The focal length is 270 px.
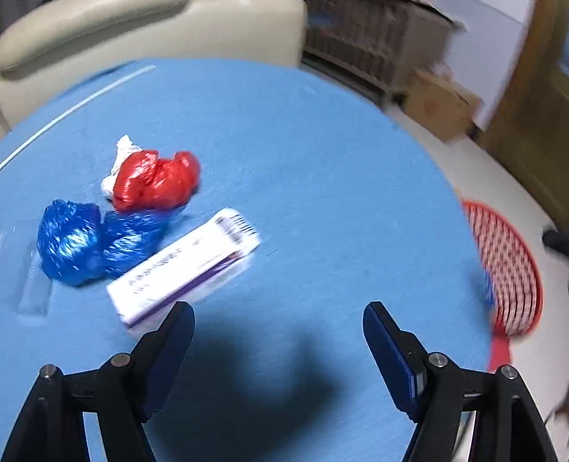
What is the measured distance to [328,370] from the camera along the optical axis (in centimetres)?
17.2

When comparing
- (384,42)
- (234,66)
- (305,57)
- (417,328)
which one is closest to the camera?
(417,328)

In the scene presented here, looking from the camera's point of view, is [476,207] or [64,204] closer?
[64,204]

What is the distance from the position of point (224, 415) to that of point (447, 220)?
294mm

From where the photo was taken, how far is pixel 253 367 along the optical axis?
169 millimetres

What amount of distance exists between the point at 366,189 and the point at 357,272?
10.8 centimetres

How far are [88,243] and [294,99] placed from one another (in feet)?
1.216

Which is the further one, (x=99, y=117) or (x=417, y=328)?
(x=99, y=117)

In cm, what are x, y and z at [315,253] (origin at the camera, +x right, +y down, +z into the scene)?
(2.6, 1.9, 23.1)

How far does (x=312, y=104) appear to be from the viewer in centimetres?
40.4

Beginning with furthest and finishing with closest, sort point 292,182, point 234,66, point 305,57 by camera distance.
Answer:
point 305,57 → point 234,66 → point 292,182

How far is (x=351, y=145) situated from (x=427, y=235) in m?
0.154

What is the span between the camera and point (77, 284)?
0.602 ft

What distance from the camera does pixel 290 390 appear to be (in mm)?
161

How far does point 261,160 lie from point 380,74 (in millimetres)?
1784

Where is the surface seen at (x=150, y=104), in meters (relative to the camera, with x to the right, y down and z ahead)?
(-0.220, -0.211, 0.375)

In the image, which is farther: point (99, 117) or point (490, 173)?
point (490, 173)

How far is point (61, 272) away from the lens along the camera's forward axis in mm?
155

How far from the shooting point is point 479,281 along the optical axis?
229 mm

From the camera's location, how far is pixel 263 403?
154 millimetres

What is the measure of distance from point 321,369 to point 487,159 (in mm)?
2265

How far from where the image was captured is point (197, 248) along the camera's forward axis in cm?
20.1

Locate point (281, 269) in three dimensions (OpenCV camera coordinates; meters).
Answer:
(-0.002, 0.031, 0.218)
